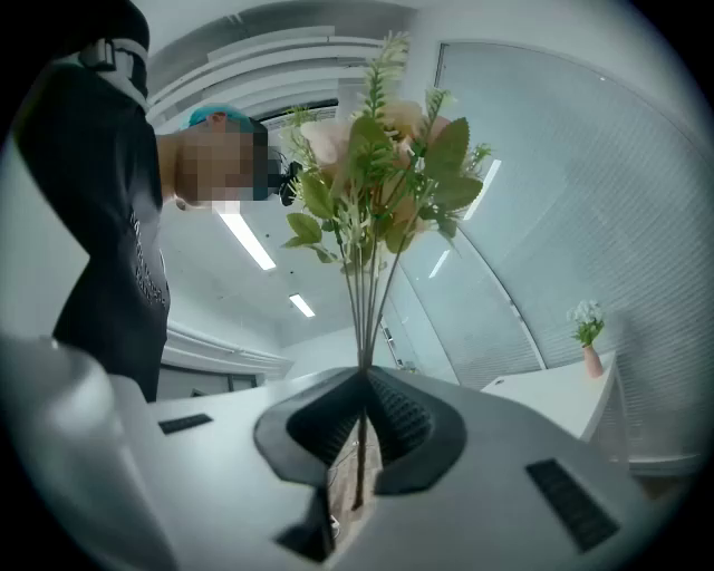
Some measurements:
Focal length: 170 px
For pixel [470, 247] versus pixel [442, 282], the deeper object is pixel [442, 282].
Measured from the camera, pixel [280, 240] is 246 centimetres away.
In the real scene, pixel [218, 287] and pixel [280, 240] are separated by 157 centimetres, point to point.
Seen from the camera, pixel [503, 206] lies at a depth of 65 centimetres.
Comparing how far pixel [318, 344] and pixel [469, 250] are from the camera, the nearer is pixel [469, 250].
